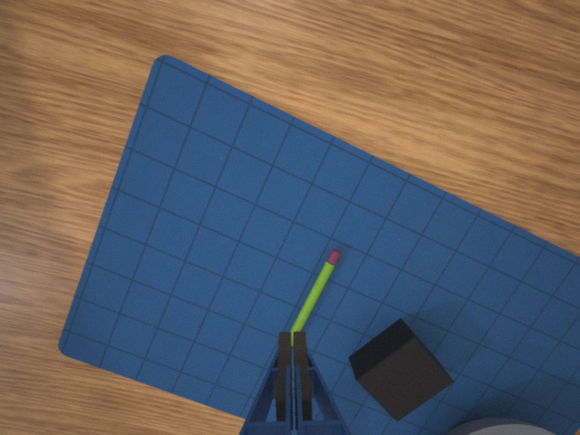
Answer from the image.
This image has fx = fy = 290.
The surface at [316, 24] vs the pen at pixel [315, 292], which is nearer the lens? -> The surface at [316, 24]
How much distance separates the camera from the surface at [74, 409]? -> Approximately 297mm
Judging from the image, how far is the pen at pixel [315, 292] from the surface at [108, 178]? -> Approximately 205mm
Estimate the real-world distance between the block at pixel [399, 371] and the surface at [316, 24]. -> Approximately 296mm
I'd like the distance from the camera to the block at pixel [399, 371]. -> Approximately 258mm
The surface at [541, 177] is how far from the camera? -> Approximately 258mm
